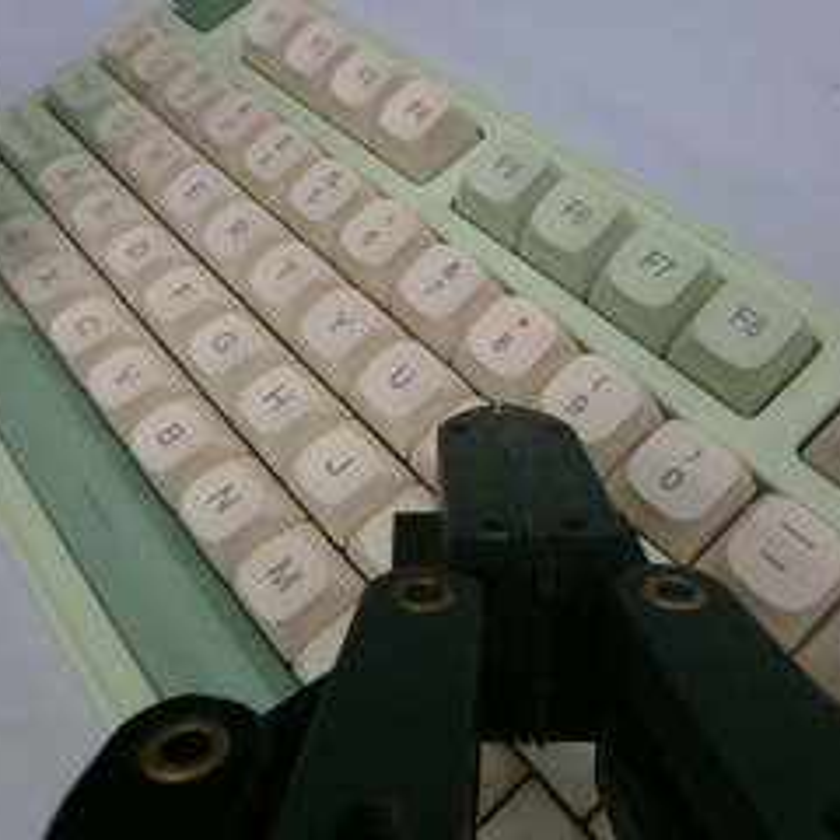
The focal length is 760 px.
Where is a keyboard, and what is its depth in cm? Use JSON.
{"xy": [278, 253], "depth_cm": 16.0}
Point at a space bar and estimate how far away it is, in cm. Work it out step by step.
Location: (201, 645)
Endpoints: (76, 554), (155, 496)
Apparent span = sqrt((155 - 76)^2 + (554 - 496)^2) = 98 px
Actual span ≈ 1.7 cm
Distance = focal length * actual span / apparent span = 760 * 1.7 / 98 = 13.2 cm
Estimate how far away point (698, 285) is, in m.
0.131
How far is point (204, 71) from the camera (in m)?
0.192
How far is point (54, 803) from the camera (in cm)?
14.0
